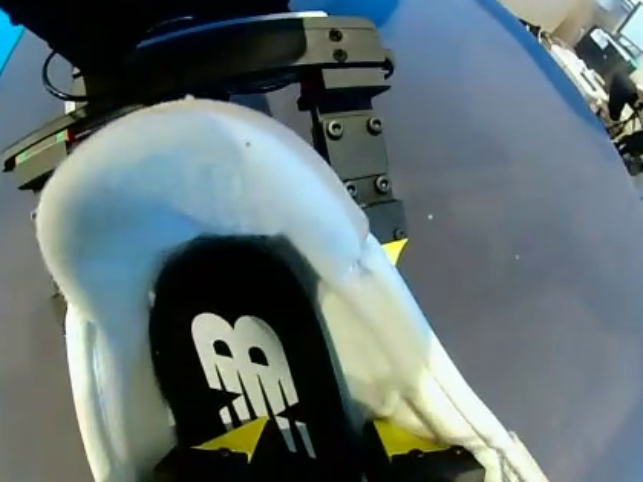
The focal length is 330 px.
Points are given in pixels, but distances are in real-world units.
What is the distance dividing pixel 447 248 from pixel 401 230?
80 millimetres

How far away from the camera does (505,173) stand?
19.3 cm

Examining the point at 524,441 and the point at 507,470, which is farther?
the point at 524,441

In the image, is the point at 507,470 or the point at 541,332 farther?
the point at 541,332

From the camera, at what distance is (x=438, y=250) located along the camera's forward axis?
0.166 meters

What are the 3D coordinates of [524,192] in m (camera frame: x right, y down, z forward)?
(0.138, -0.039, 0.190)

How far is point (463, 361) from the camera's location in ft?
0.482

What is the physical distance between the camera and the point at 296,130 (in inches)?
7.14

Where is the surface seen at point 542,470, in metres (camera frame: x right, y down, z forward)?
(0.142, 0.135, 0.128)

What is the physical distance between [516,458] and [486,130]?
0.208 metres

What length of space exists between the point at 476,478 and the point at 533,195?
195 millimetres

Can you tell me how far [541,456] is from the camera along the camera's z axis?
5.17 inches

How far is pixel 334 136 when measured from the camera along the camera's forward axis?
96 mm

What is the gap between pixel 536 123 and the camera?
221mm

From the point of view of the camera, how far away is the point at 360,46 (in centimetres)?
8.5

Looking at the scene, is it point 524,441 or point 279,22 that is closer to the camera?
point 279,22

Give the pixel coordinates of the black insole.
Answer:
(241,366)

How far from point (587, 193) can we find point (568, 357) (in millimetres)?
143

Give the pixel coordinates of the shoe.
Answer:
(143, 198)
